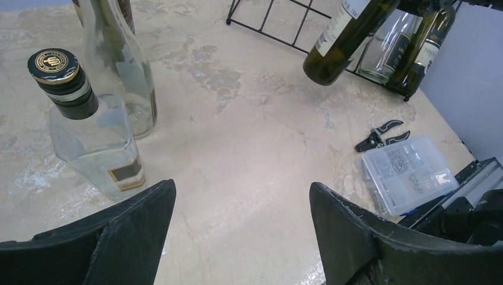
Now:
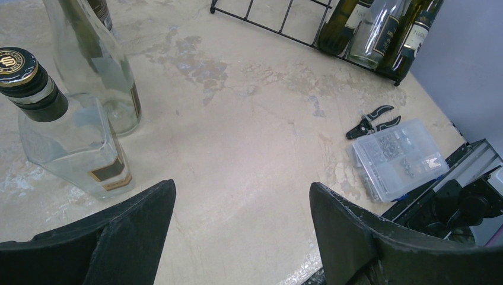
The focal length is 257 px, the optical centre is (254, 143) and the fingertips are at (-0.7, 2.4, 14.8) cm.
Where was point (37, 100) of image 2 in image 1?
[74, 99]
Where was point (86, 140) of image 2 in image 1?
[107, 140]
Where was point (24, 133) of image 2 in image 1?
[53, 129]
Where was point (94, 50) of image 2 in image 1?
[120, 55]
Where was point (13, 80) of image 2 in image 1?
[57, 78]
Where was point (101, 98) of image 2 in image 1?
[123, 101]
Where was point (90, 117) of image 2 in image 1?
[114, 117]
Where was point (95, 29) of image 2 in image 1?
[124, 35]
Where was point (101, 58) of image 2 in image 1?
[124, 63]
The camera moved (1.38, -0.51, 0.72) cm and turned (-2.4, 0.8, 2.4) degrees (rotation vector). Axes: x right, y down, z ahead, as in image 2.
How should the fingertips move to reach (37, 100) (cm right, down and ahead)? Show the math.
Same point in image 1: (74, 99)
Lens distortion: small
With the camera's turn undone = (74, 99) rotated by (2.4, -0.8, -2.4) degrees = (65, 95)
Disparity in x = 65 − 37 = 28 px
Pixels from centre = 65 − 254 = -189 px
Depth = (focal length × move right − pixels from centre × move ahead) ÷ disparity = (257 × 1.38 − (-189) × 0.72) ÷ 28 = (354.66 − (-136.08)) ÷ 28 = 490.74 ÷ 28 = 17.5 cm
Right of the camera ≈ -15.0 cm
Down from the camera ≈ -2.9 cm
From the fingertips = (right, down, depth) − fingertips = (-15.0, -2.9, 17.5) − (-0.7, 2.4, 14.8) = (-14.3, -5.3, 2.7) cm
Would the fingertips close on that exact spot? no
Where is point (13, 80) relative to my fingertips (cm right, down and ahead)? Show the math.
Same point in image 1: (57, 78)
Lens distortion: small
With the camera's turn undone = (57, 78) rotated by (2.4, -0.8, -2.4) degrees = (46, 74)
Disparity in x = 46 − 13 = 33 px
Pixels from centre = 46 − 254 = -208 px
Depth = (focal length × move right − pixels from centre × move ahead) ÷ disparity = (257 × 1.38 − (-208) × 0.72) ÷ 33 = (354.66 − (-149.76)) ÷ 33 = 504.42 ÷ 33 = 15.3 cm
Right of the camera ≈ -14.6 cm
Down from the camera ≈ -3.8 cm
From the fingertips = (right, down, depth) − fingertips = (-14.6, -3.8, 15.3) − (-0.7, 2.4, 14.8) = (-13.9, -6.2, 0.5) cm
Would the fingertips close on that exact spot? no
